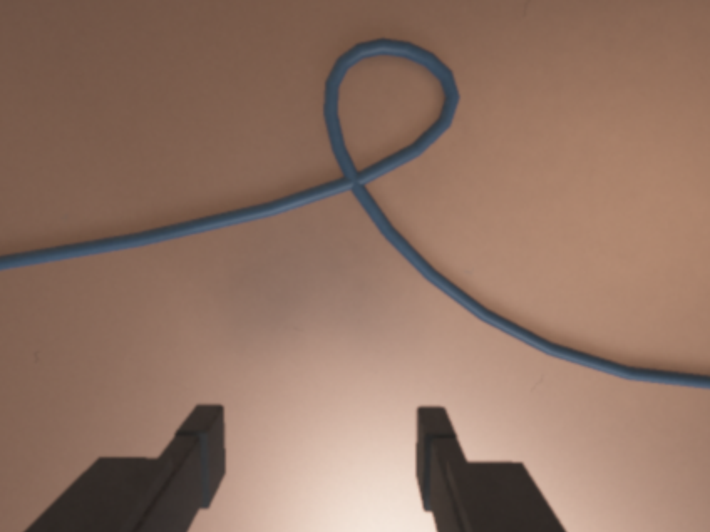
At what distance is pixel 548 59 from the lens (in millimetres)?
214

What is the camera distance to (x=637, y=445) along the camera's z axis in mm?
241

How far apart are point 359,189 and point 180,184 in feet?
0.237

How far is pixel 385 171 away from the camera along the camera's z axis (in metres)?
0.213

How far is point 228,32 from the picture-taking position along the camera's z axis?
20.7 cm

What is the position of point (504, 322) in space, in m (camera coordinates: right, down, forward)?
(0.062, 0.023, 0.224)

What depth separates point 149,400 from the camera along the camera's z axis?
0.228m

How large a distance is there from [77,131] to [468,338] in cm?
18.0

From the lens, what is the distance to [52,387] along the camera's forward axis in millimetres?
225

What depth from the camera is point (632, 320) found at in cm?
23.2

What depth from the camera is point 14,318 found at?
0.220 metres

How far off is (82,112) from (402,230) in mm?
135

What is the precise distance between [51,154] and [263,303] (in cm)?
10.3

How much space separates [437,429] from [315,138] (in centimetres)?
12.3

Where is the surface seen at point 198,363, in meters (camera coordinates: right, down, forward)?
(-0.067, 0.042, 0.227)

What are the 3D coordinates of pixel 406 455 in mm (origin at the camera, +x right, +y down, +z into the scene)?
(23, 85, 237)

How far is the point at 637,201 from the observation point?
0.224 m
